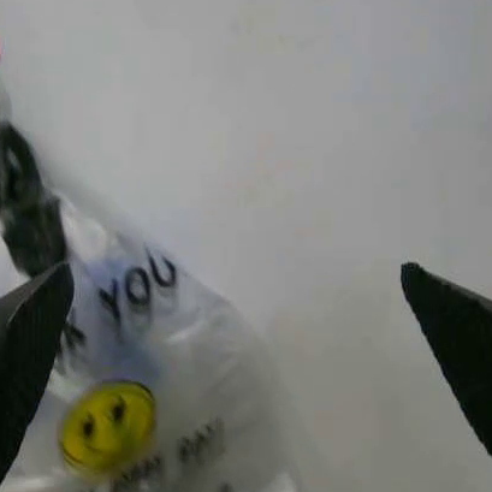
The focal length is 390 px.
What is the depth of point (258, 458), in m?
0.431
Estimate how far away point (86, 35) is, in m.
0.367
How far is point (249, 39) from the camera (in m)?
0.347
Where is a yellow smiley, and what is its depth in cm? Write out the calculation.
Pixel: (106, 433)
Edges: (61, 428), (153, 428)
Size in pixels = 153 - 61 = 92 px
Actual size: about 9.6 cm
Depth = focal length * actual size / size in pixels = 390 * 9.6 / 92 = 40.7 cm
